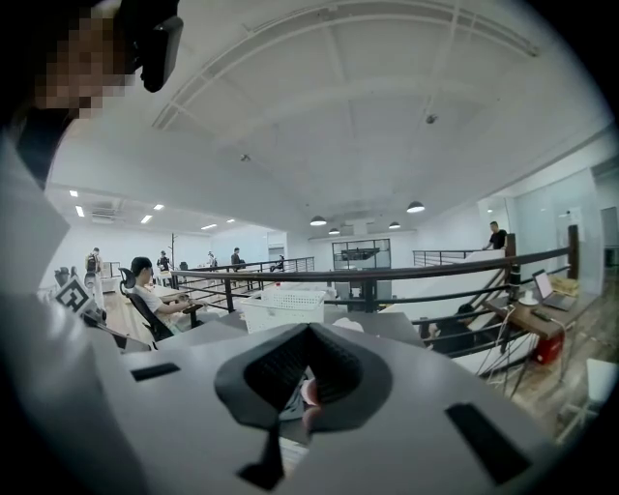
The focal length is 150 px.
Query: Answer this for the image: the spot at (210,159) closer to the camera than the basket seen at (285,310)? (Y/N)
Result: N.
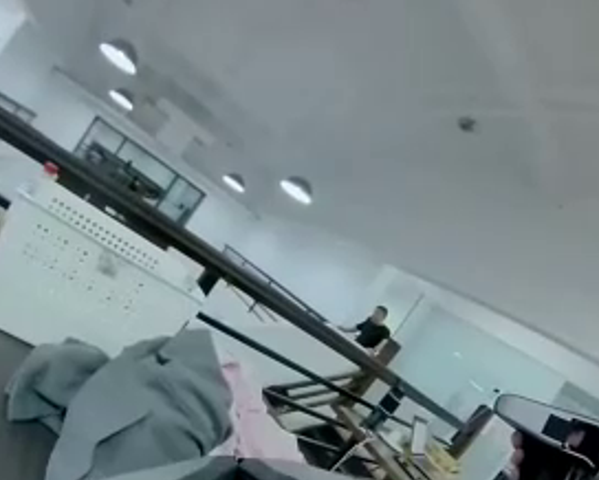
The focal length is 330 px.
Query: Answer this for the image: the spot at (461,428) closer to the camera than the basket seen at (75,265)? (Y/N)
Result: N.
